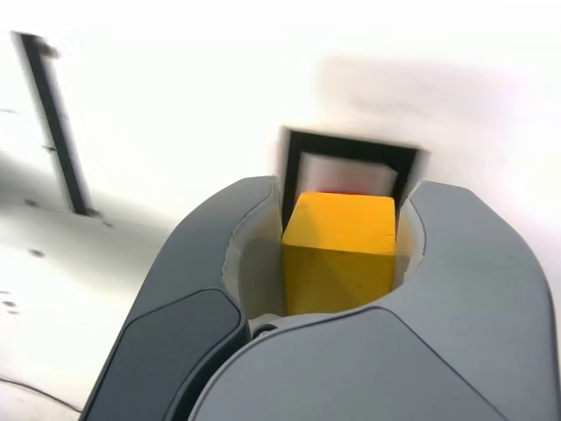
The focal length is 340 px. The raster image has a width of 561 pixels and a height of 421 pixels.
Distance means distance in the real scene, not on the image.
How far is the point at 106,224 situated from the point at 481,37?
32.1cm

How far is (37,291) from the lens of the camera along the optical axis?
1.278 ft

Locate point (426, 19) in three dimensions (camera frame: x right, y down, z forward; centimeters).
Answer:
(8.4, -10.8, 19.1)

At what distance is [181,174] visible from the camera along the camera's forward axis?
10.75 inches

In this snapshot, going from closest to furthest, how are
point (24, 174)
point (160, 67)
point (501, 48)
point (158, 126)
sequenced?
point (501, 48) < point (160, 67) < point (158, 126) < point (24, 174)

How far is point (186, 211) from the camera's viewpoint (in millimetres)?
293

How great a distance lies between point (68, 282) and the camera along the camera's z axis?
1.222 ft

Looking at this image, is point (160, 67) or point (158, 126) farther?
point (158, 126)

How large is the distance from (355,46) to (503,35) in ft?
0.266

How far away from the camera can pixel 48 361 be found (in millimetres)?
477

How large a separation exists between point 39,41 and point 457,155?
29.5 centimetres

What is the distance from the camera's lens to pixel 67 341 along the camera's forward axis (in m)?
0.440

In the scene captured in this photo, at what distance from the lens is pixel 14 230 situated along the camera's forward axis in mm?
339

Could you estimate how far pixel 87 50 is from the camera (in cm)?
23.0

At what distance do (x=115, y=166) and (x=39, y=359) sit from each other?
374mm

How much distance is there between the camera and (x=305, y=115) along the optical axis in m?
0.232

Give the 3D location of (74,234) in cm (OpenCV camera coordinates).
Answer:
(-19.8, 2.3, 32.9)

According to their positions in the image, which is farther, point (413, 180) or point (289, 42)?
point (413, 180)

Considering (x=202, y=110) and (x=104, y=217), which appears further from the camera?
(x=104, y=217)

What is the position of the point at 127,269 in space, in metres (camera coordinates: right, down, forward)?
(-0.152, 0.059, 0.345)

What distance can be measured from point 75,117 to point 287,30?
17.3 cm

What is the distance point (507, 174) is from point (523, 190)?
1.8 cm

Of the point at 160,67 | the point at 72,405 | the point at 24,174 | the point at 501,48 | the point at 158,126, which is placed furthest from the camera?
the point at 72,405
